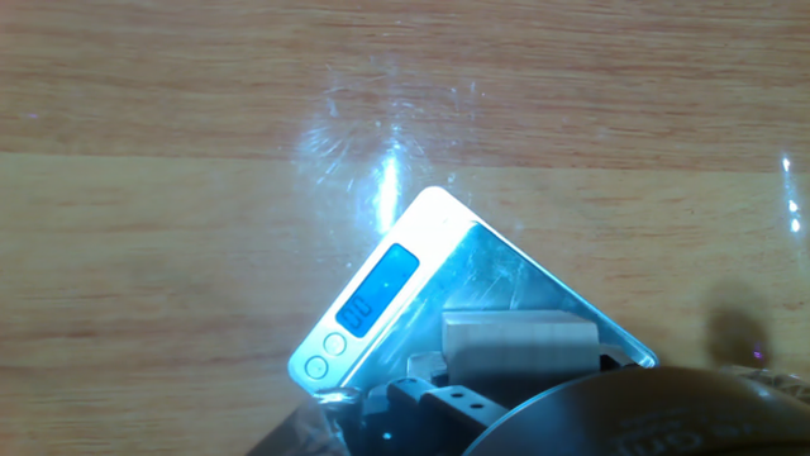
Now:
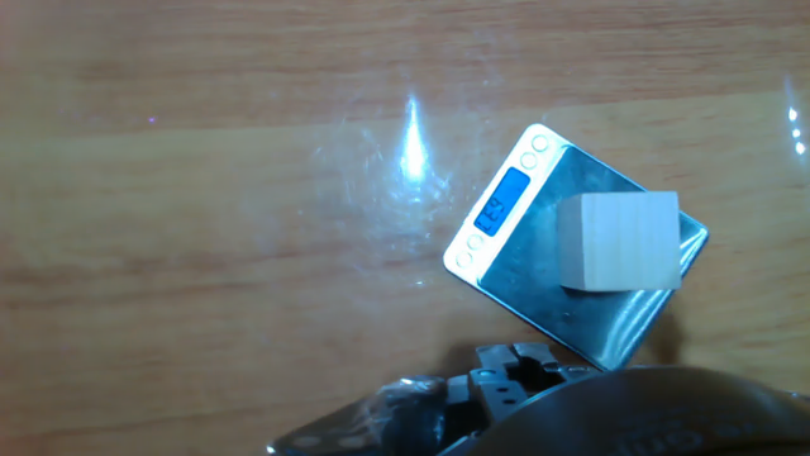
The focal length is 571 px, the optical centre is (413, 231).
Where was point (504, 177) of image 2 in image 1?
[384, 257]
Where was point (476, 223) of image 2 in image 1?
[339, 317]
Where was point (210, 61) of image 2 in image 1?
[20, 64]
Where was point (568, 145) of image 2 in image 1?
[475, 221]
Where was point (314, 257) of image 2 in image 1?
[119, 339]
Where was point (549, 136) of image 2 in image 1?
[452, 206]
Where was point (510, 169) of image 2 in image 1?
[394, 245]
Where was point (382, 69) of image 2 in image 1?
[243, 93]
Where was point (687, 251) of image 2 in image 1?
hidden
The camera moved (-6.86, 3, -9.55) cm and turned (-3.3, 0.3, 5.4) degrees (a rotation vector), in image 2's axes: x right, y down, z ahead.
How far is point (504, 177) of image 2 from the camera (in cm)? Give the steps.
In image 1: (384, 257)
Lens distortion: small
Corrected for the turn = (384, 257) rotated by (3.3, -0.3, -5.4) degrees = (382, 227)
Shift in x = 382 - 504 = -122 px
Pixels from centre = 382 - 413 = -31 px
Depth = (focal length * move right - pixels from centre * move ahead) / shift = (571 * (-6.86) - (-31) * (-9.55)) / (-122) = (-3917.06 - 296.05) / (-122) = -4213.11 / (-122) = 34.5 cm
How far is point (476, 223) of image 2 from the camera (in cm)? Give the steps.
In image 1: (339, 317)
Lens distortion: small
Corrected for the turn = (339, 317) rotated by (3.3, -0.3, -5.4) degrees = (343, 290)
Shift in x = 343 - 476 = -133 px
Pixels from centre = 343 - 413 = -70 px
Depth = (focal length * move right - pixels from centre * move ahead) / shift = (571 * (-6.86) - (-70) * (-9.55)) / (-133) = (-3917.06 - 668.5) / (-133) = -4585.56 / (-133) = 34.5 cm
